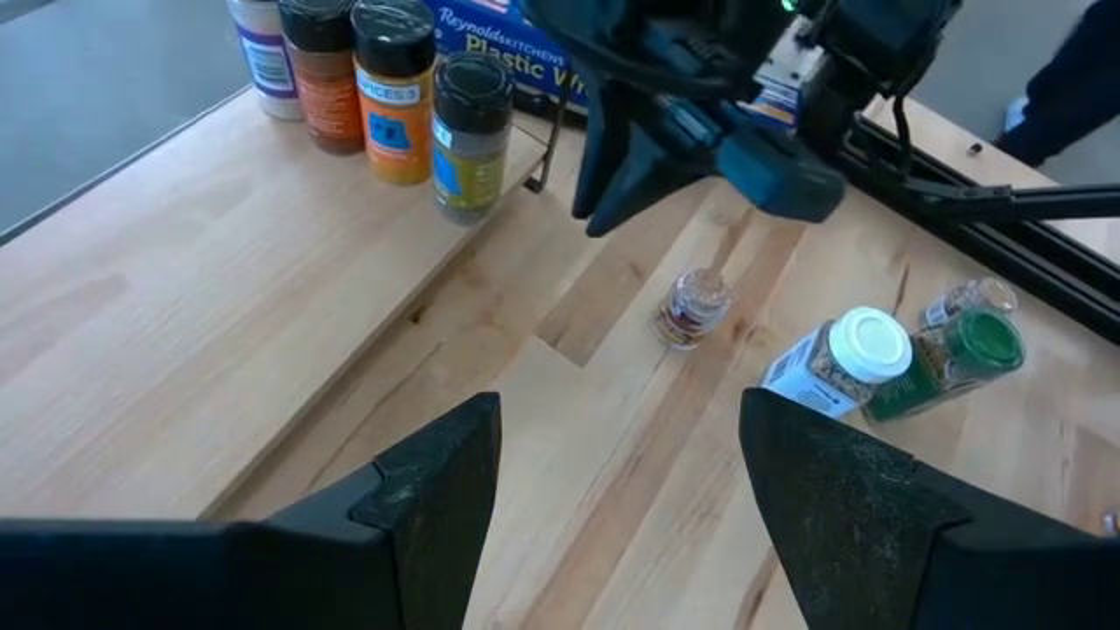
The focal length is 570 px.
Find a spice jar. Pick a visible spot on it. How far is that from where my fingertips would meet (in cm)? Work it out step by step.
Where the fingertips would meet: pixel (617, 419), depth: about 11.0 cm
Spice jar: pixel (853, 352), depth: about 32.7 cm
Ahead = object depth - fingertip depth = 32.7 - 11.0 = 21.7 cm
Right of the fingertips: about 15.7 cm
Down from the fingertips: about 0.0 cm
Total distance = sqrt(ahead^2 + right^2 + down^2) = sqrt(21.7^2 + 15.7^2 + 0.0^2) = 26.8 cm
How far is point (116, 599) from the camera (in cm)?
3.6
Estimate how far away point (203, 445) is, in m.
0.292
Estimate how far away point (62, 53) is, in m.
1.404
